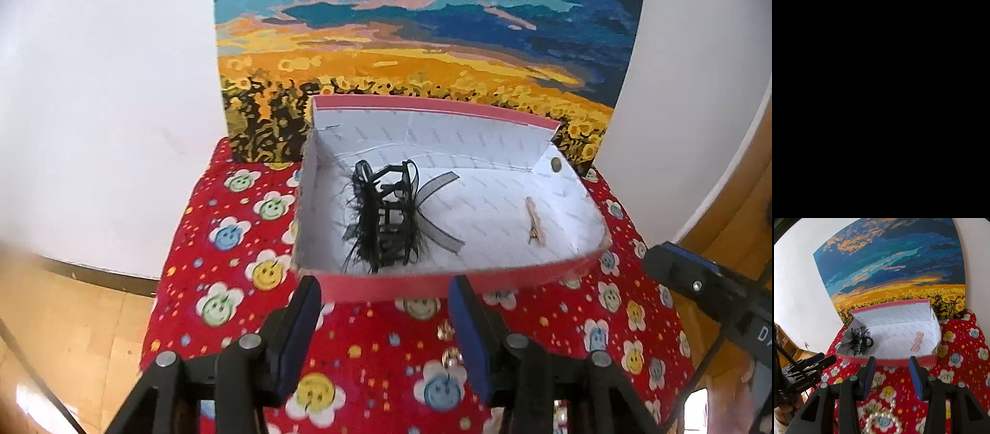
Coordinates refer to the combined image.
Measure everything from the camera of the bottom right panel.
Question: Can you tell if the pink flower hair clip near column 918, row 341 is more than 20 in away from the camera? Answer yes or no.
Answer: No

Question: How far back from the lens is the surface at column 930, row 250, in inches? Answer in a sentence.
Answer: Along the camera's viewing axis, the surface at column 930, row 250 is 7.4 in out.

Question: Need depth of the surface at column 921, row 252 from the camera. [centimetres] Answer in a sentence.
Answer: The depth of the surface at column 921, row 252 is 19.9 cm.

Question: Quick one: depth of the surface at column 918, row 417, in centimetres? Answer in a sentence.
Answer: In this image, the depth of the surface at column 918, row 417 is roughly 12.8 cm.

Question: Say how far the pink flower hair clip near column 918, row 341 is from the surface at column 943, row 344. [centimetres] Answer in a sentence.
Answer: The estimated distance from the surface at column 943, row 344 to the pink flower hair clip near column 918, row 341 is 7.0 cm.

